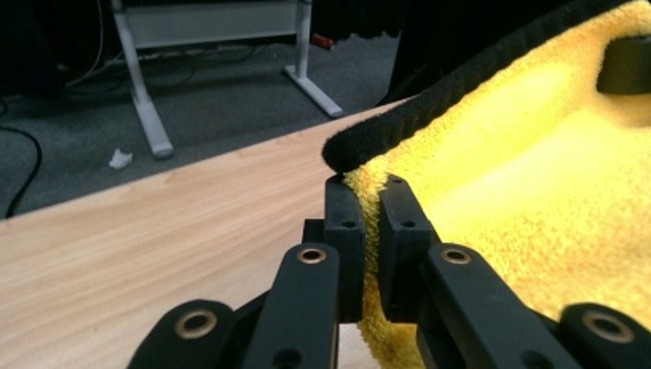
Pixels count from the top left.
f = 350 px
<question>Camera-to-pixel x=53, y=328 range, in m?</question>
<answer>approximately 0.22m</answer>
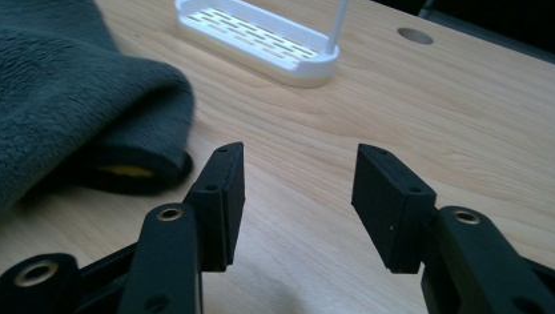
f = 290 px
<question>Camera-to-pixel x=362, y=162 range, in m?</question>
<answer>approximately 0.10m</answer>
